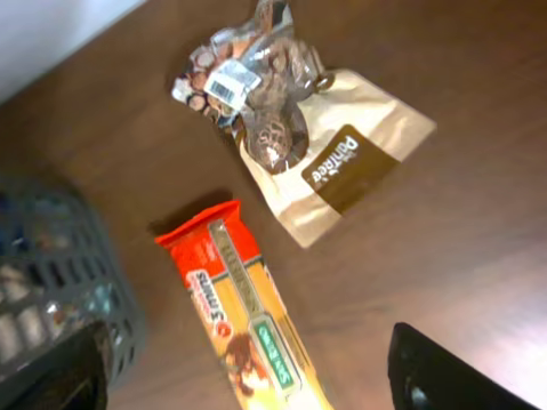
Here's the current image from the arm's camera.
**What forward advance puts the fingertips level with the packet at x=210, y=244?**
0.248 m or so.

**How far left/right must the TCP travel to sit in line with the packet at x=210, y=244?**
About 0.042 m to the left, I think.

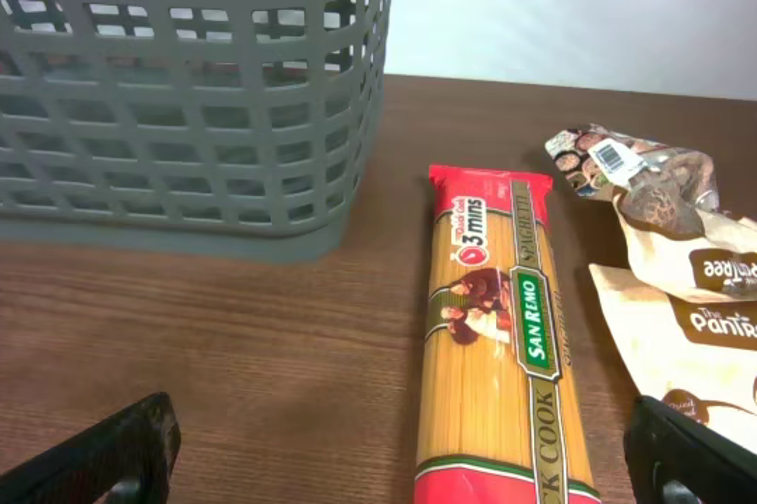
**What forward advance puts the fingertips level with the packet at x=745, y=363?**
0.141 m or so.

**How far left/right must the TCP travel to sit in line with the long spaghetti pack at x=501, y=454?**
About 0.044 m to the right, I think.

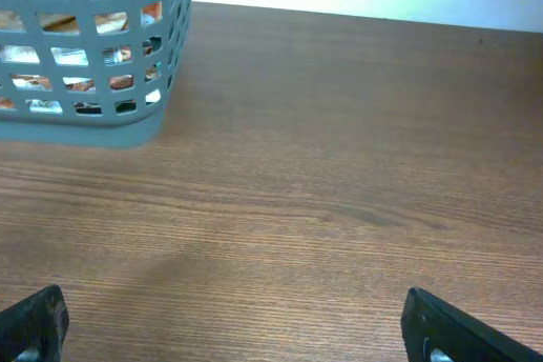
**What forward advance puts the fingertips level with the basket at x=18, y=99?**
0.194 m or so.

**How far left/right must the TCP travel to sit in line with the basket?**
About 0.171 m to the left, I think.

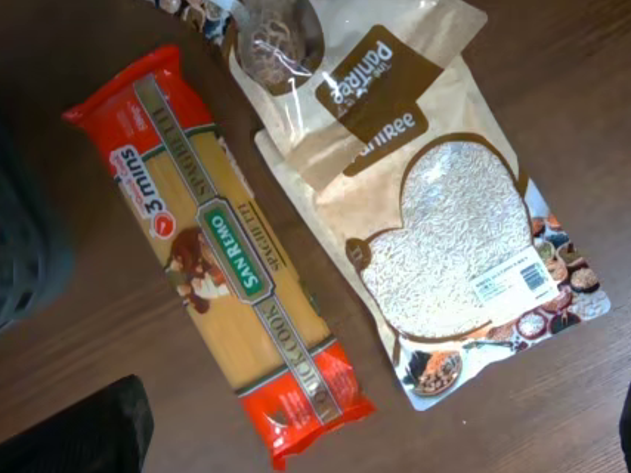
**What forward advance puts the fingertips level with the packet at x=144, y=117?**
0.271 m or so.

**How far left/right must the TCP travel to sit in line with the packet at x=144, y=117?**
About 0.176 m to the left, I think.

